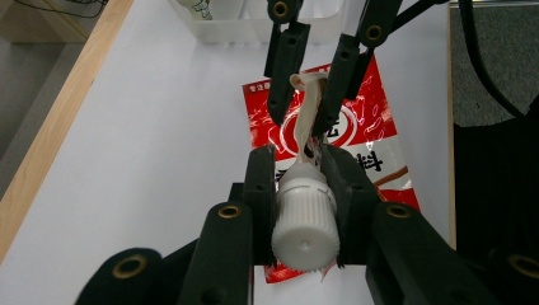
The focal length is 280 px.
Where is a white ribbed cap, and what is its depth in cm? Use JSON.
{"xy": [305, 244], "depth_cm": 7.9}
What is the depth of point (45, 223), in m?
0.352
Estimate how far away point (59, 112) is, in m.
0.451
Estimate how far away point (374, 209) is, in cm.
7.6
